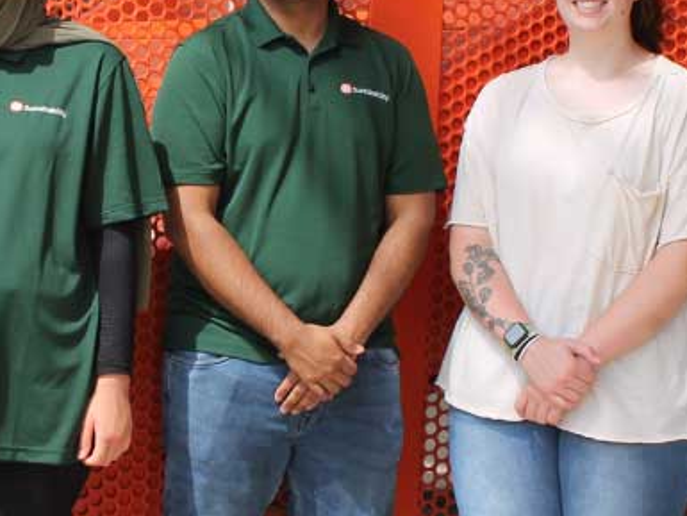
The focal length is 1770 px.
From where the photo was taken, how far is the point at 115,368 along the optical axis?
3.77 meters

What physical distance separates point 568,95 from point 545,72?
98 mm

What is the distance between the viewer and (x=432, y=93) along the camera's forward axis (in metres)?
4.48

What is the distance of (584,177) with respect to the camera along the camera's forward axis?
392 centimetres

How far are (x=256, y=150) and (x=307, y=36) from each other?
12.6 inches

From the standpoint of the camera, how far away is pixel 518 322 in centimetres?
390

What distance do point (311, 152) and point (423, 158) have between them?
0.30 meters

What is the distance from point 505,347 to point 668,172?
52 centimetres

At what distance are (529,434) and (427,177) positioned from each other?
2.07ft

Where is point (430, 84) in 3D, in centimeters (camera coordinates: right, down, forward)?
(22, -43, 448)

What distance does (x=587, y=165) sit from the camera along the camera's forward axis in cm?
392

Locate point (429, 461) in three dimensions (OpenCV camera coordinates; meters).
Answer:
(0.23, 0.56, 4.87)

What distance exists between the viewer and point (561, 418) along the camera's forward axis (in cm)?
390

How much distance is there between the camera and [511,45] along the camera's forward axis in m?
4.57

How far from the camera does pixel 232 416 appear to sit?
392cm

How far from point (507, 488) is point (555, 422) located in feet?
0.64

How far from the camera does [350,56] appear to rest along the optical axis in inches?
160

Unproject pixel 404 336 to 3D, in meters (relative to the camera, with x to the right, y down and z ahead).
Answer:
(0.15, 0.20, 4.44)
